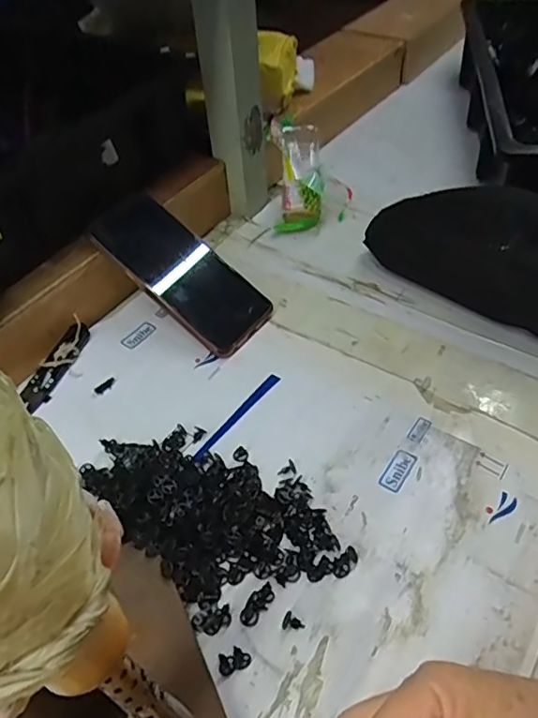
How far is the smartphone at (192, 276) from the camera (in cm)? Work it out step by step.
Edges: (112, 208), (251, 336)
Physical size parallel to the image plane: about 16.8 cm
Size in the image = sqrt((251 - 112)^2 + (336 - 208)^2) = 189 px
Focal length: about 570 px
Distance from the camera = focal length * physical size / size in the image = 570 * 16.8 / 189 = 50.7 cm
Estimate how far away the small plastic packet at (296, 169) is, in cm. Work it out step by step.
Edges: (287, 120), (294, 232)
Physical size parallel to the image plane: about 12.1 cm
Size in the image = sqrt((294 - 287)^2 + (232 - 120)^2) = 112 px
Distance from the camera = focal length * physical size / size in the image = 570 * 12.1 / 112 = 61.6 cm
